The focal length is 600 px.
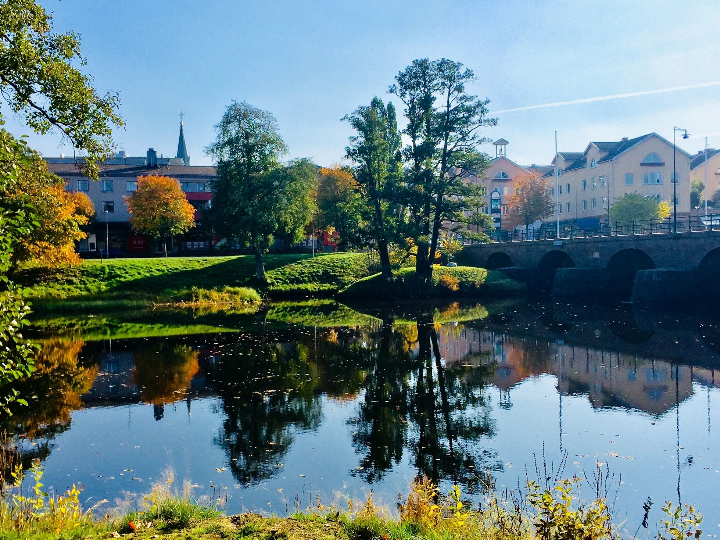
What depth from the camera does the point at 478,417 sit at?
45.0ft

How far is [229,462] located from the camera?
11004 millimetres

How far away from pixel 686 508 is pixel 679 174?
78422mm

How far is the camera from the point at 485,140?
4614cm

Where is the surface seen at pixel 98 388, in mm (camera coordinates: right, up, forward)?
(-7526, -3417, 17277)

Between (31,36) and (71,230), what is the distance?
29841 millimetres

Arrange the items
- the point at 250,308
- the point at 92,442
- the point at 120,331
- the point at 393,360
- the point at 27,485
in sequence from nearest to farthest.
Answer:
the point at 27,485
the point at 92,442
the point at 393,360
the point at 120,331
the point at 250,308

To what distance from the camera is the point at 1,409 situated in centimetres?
1487

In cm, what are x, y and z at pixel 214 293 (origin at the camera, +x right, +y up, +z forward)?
(-1121, -180, 4608)

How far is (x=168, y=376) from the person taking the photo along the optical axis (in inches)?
744

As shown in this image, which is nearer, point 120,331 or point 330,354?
point 330,354

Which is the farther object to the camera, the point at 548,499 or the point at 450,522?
the point at 450,522

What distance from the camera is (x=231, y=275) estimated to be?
52.5 metres

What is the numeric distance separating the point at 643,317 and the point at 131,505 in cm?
2971

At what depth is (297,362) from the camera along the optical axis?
21.0m

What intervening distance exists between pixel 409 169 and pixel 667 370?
30.8 metres

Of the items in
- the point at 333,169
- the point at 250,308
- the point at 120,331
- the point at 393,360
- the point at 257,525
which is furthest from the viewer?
the point at 333,169

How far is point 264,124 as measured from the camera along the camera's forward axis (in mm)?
47667

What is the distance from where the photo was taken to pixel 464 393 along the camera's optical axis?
16074 mm

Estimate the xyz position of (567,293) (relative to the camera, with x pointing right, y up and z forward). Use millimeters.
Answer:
(16409, -1858, 47445)

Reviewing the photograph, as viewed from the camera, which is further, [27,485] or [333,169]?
[333,169]

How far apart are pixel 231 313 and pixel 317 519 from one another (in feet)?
106

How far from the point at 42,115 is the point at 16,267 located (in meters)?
31.0
